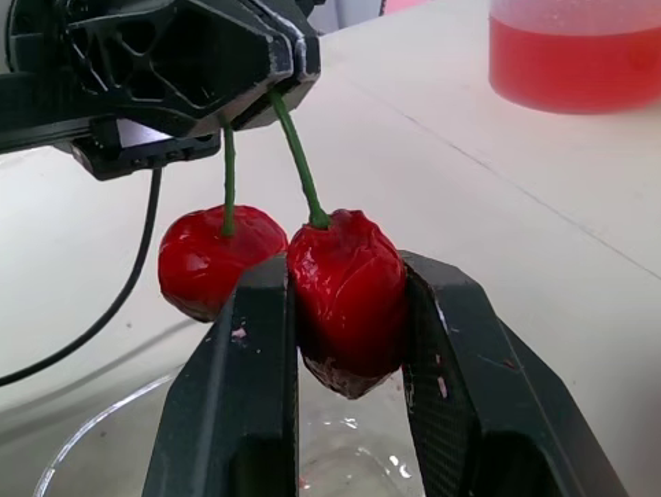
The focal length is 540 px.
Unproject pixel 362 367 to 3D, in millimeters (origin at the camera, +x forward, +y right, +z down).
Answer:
(81, 5, 17)

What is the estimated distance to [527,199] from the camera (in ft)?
1.241

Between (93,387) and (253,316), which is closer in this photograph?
(253,316)

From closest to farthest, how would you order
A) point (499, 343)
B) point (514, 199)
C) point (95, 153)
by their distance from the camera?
point (499, 343) < point (95, 153) < point (514, 199)

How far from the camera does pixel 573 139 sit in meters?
0.431

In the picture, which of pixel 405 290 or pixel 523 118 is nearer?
pixel 405 290

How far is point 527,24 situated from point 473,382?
17.52 inches

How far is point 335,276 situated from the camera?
0.079 m

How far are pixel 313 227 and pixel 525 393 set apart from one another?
0.038m

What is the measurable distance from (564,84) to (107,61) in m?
0.432

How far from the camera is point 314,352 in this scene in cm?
8.3

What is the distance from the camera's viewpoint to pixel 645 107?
451 millimetres

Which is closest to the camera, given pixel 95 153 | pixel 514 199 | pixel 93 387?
pixel 95 153

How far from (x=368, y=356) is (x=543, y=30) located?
43.1 centimetres

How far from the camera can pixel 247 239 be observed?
0.108m

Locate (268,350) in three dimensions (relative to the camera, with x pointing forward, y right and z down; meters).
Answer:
(0.067, -0.008, 0.012)

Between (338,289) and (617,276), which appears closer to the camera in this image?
(338,289)

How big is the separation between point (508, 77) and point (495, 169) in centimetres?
11.6

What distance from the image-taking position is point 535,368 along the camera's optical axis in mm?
67

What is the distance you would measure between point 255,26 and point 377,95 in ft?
1.557

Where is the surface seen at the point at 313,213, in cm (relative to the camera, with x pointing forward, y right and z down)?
(8.5, -0.3, -0.6)

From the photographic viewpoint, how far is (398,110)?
49.7cm

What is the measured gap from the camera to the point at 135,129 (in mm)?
123
